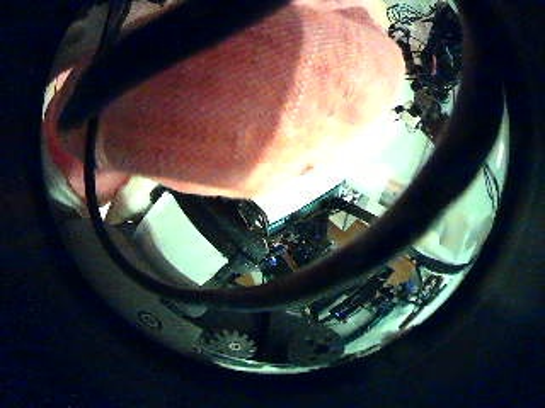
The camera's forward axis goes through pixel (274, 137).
Given point 385,179 and point 258,208, return the one farther from the camera. Answer: Of point 385,179 and point 258,208, the more remote from the camera is point 385,179.
What is the depth value of point 258,201? Answer: The photo places point 258,201 at a depth of 0.165 metres.
What's the z-distance of point 341,191 from the camera? Answer: The range from the camera to point 341,191 is 0.349 metres.
